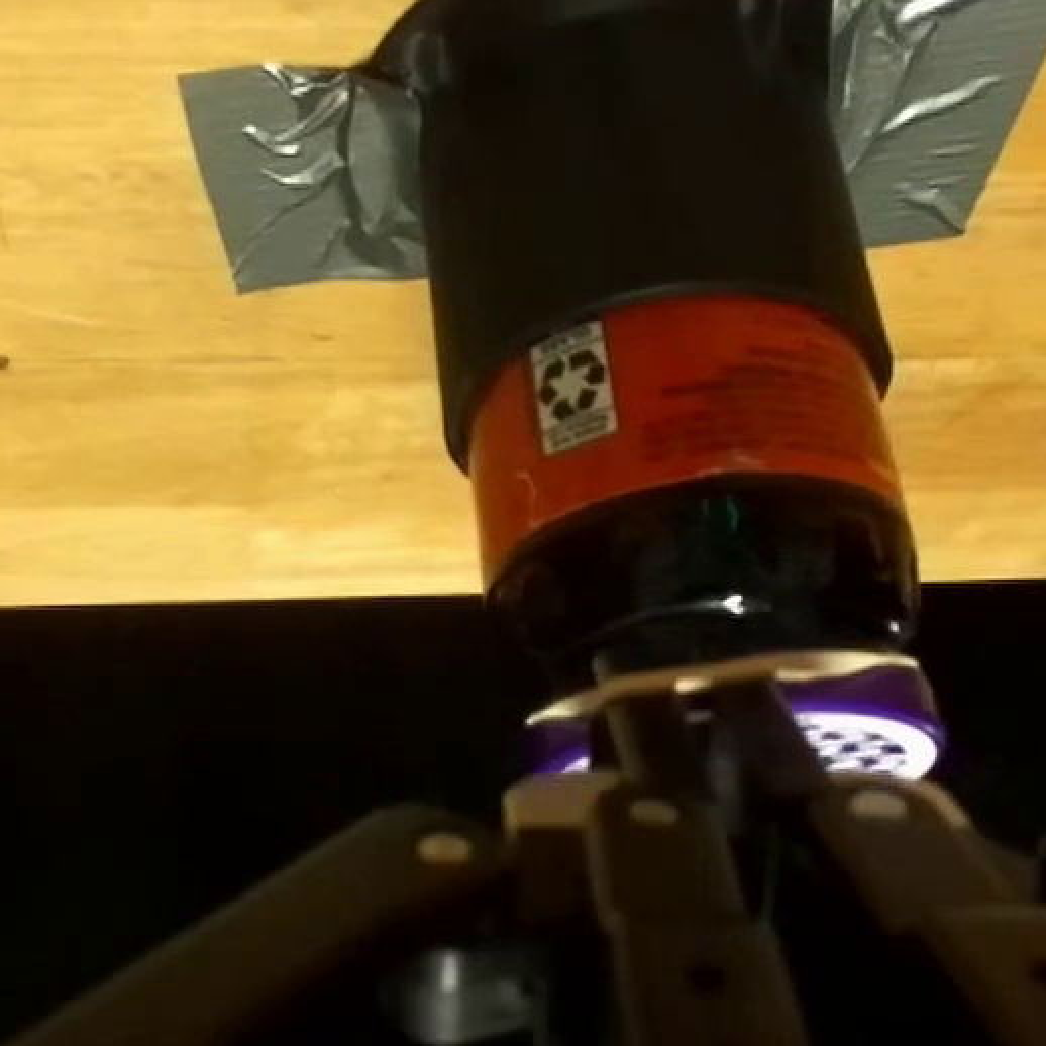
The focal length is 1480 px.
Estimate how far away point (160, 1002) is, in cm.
10.0
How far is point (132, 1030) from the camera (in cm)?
9.8
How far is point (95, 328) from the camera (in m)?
0.346
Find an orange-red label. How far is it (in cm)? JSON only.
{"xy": [695, 386], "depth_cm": 22.6}
